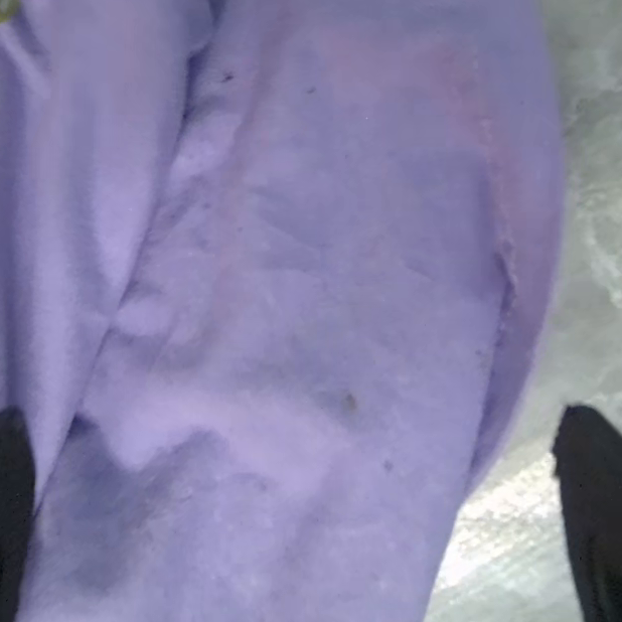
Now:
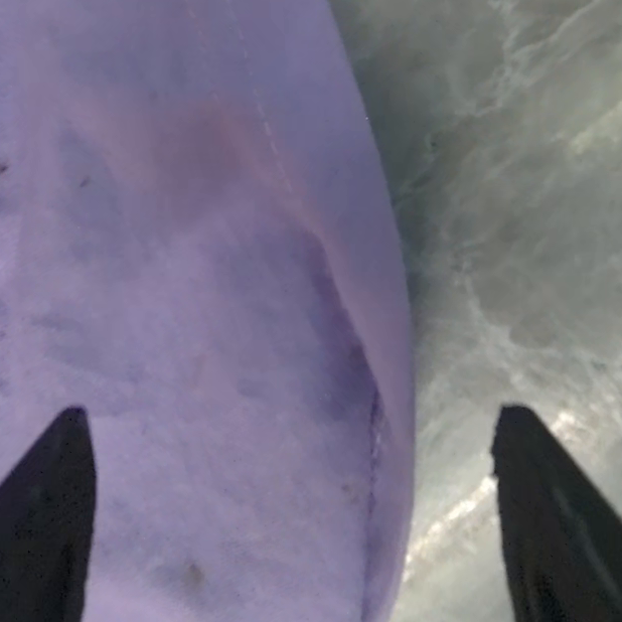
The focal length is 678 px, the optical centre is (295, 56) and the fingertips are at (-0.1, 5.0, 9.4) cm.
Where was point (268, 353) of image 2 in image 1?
[434, 240]
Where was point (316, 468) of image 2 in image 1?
[459, 333]
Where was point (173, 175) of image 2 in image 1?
[381, 94]
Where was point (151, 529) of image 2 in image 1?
[319, 363]
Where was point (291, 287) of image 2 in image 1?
[459, 192]
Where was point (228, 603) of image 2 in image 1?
[374, 428]
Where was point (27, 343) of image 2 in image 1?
[241, 207]
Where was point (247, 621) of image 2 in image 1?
[386, 444]
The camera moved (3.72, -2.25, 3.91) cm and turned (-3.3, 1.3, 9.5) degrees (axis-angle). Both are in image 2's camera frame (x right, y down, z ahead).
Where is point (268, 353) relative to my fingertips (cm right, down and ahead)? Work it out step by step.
In image 1: (434, 240)
Lens distortion: small
With the camera's turn undone = (434, 240) rotated by (3.3, -1.3, -9.5) degrees = (441, 174)
Shift in y = 174 - 353 = -179 px
Pixels from centre = 174 - 56 = 118 px
Depth = (focal length * move down - pixels from centre * move ahead) / shift = (678 * (-2.25) - 118 * 3.91) / (-179) = (-1525.5 - 461.38) / (-179) = -1986.88 / (-179) = 11.1 cm
Right of the camera: about -0.4 cm
Down from the camera: about 4.6 cm
From the fingertips = (right, down, depth) - fingertips = (-0.4, 4.6, 11.1) - (-0.1, 5.0, 9.4) = (-0.3, -0.4, 1.7) cm
Between the fingers? no
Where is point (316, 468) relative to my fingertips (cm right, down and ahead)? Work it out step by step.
In image 1: (459, 333)
Lens distortion: small
With the camera's turn undone = (459, 333) rotated by (3.3, -1.3, -9.5) degrees = (479, 259)
Shift in y = 259 - 468 = -209 px
Pixels from centre = 259 - 56 = 203 px
Depth = (focal length * move down - pixels from centre * move ahead) / shift = (678 * (-2.25) - 203 * 3.91) / (-209) = (-1525.5 - 793.73) / (-209) = -2319.23 / (-209) = 11.1 cm
Right of the camera: about 0.3 cm
Down from the camera: about 6.3 cm
From the fingertips = (right, down, depth) - fingertips = (0.3, 6.3, 11.1) - (-0.1, 5.0, 9.4) = (0.4, 1.3, 1.7) cm
Between the fingers? no
